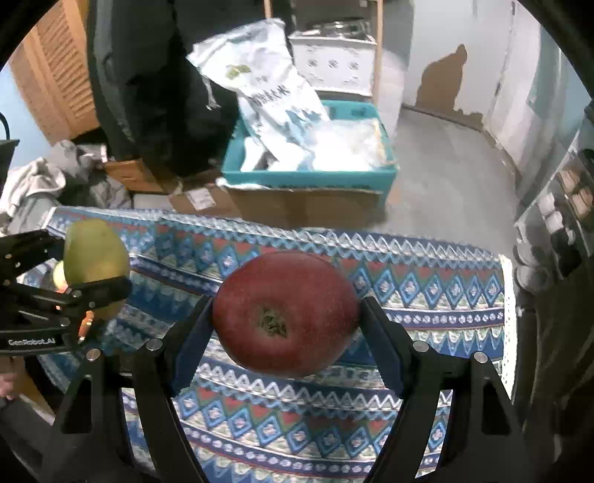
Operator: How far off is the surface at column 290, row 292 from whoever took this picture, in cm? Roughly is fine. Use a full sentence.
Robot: From the lens, the surface at column 290, row 292 is about 9 centimetres away.
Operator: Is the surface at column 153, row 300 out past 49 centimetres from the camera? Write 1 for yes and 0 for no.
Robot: 0
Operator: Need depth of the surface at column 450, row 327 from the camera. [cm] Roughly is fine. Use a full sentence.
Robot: The distance between the lens and the surface at column 450, row 327 is 23 centimetres.
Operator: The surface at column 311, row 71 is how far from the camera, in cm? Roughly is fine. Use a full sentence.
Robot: From the viewpoint of this photo, the surface at column 311, row 71 is 49 centimetres away.
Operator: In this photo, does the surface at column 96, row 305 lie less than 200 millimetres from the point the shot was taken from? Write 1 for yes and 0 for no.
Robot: 1
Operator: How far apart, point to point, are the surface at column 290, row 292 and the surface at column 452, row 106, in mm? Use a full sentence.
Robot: The real-world distance between the surface at column 290, row 292 and the surface at column 452, row 106 is approximately 1701 millimetres.
